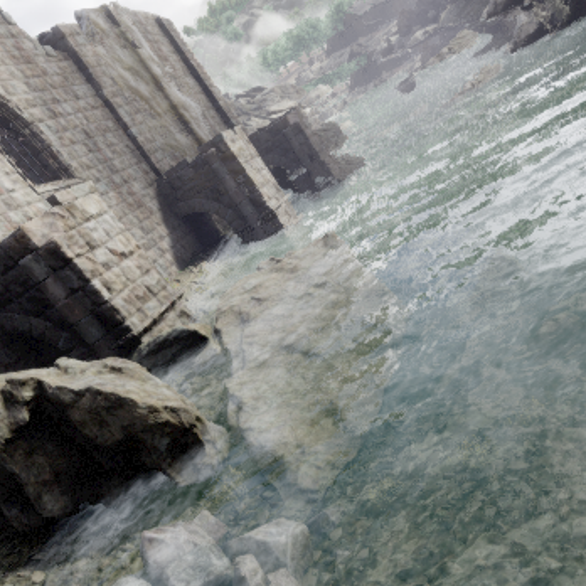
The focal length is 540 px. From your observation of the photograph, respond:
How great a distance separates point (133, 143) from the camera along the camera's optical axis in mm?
21528

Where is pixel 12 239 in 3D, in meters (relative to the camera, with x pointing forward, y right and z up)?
(11.65, -5.31, 0.93)

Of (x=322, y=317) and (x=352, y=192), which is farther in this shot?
(x=352, y=192)

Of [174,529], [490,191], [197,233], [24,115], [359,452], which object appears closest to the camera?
[174,529]

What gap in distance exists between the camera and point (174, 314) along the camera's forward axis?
1317 centimetres

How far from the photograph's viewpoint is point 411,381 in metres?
7.07

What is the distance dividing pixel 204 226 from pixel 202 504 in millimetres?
16770

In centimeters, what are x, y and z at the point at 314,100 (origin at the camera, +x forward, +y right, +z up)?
(7715, 354, 2574)

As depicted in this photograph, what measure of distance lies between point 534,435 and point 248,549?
10.1 ft

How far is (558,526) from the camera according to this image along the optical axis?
3.99 meters

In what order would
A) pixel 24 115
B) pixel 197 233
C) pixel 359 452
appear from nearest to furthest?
pixel 359 452
pixel 24 115
pixel 197 233

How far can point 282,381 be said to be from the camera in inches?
311

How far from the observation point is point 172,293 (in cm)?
1348

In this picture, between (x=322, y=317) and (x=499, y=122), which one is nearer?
(x=322, y=317)

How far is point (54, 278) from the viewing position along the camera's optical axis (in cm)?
1169

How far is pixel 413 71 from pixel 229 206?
48909 millimetres

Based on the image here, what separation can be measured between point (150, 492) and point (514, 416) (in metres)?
4.84

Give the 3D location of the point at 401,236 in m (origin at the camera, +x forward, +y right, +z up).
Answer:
(11.34, 2.34, 1.16)

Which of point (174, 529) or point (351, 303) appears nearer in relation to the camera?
point (174, 529)

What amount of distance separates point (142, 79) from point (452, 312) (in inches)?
804

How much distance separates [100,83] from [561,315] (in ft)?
63.3

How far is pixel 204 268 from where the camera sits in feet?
60.3

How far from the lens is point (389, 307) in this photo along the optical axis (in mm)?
8381
